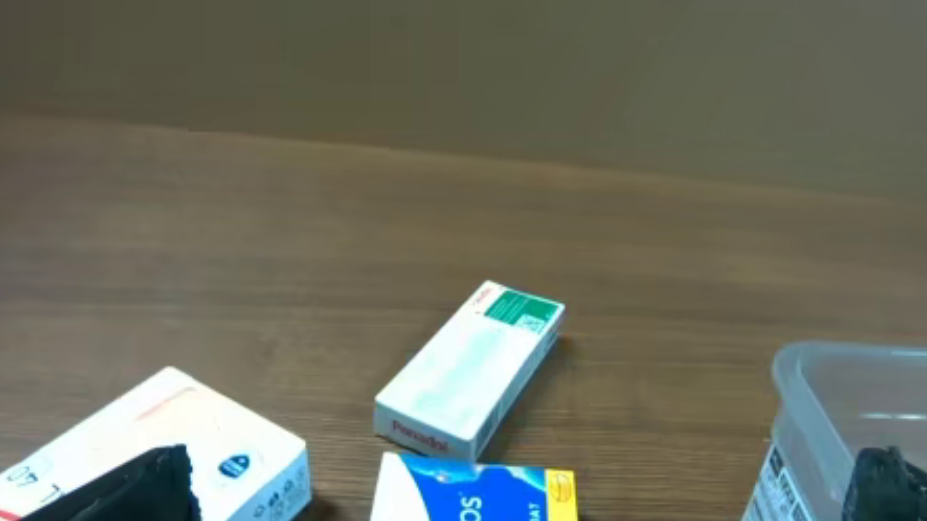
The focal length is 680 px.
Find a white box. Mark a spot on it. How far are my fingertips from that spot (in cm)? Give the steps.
Where the fingertips would meet: at (518, 482), depth ≈ 9.5 cm
White box: at (442, 406), depth ≈ 30.5 cm
Ahead = object depth - fingertip depth = 30.5 - 9.5 = 21.0 cm
Right of the fingertips ≈ -3.6 cm
Down from the fingertips ≈ 4.0 cm
Distance = √(ahead² + right² + down²) = √(21.0² + (-3.6)² + 4.0²) = 21.7 cm
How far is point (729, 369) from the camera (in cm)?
39.7
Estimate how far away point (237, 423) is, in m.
0.264
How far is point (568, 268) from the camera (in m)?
0.469
